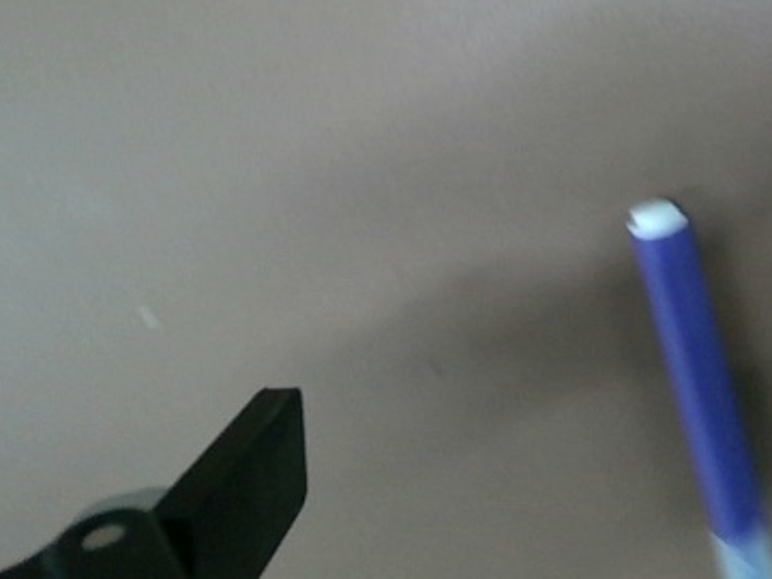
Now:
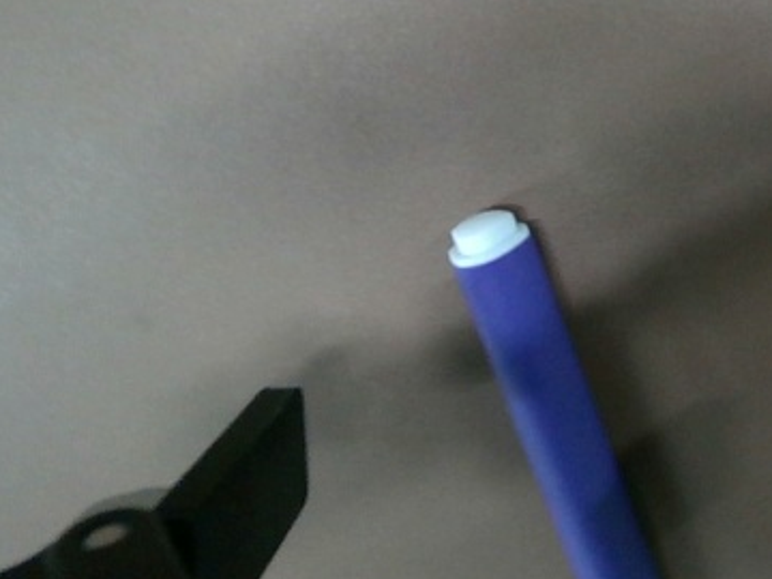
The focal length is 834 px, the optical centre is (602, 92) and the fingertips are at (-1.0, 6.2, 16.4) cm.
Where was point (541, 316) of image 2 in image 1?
[690, 277]
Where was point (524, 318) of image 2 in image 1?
[679, 277]
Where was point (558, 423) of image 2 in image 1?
[697, 357]
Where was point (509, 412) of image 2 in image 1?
[661, 351]
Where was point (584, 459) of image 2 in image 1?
[713, 386]
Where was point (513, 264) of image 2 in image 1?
[673, 239]
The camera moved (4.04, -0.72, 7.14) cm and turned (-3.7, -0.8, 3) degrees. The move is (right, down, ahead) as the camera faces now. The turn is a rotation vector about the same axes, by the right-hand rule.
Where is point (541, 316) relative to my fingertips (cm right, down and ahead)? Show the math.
Same point in image 1: (690, 277)
Lens distortion: small
With the camera's turn undone = (690, 277) rotated by (3.7, 0.8, -3) degrees = (709, 216)
Parallax in x = 709 - 541 = 168 px
Pixels from centre = 709 - 602 = 107 px
Depth = (focal length · move right - pixels from centre · move ahead) / parallax = (834 · 4.04 - 107 · 7.14) / 168 = (3369.36 - 763.98) / 168 = 2605.38 / 168 = 15.5 cm
Right of the camera = (x - centre x) · depth / focal length = (541 - 602) · 15.5 / 834 = -1.1 cm
Down from the camera = (y - centre y) · depth / focal length = (316 - 92) · 15.5 / 834 = 4.2 cm
Offset = (right, down, depth) - fingertips = (-1.1, 4.2, 15.5) - (-1.0, 6.2, 16.4) = (-0.1, -2.0, -0.9) cm
Is that point where the fingertips would close? no
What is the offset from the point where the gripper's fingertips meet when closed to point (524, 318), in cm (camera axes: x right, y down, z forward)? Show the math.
Same point in image 1: (679, 277)
Lens distortion: small
With the camera's turn undone = (679, 277) rotated by (3.7, 0.8, -3) degrees = (698, 217)
Parallax in x = 698 - 524 = 174 px
Pixels from centre = 698 - 602 = 96 px
Depth = (focal length · move right - pixels from centre · move ahead) / parallax = (834 · 4.04 - 96 · 7.14) / 174 = (3369.36 - 685.44) / 174 = 2683.92 / 174 = 15.4 cm
Right of the camera = (x - centre x) · depth / focal length = (524 - 602) · 15.4 / 834 = -1.4 cm
Down from the camera = (y - centre y) · depth / focal length = (318 - 92) · 15.4 / 834 = 4.2 cm
Offset = (right, down, depth) - fingertips = (-1.4, 4.2, 15.4) - (-1.0, 6.2, 16.4) = (-0.4, -2.0, -1.0) cm
Is that point where the fingertips would close? no
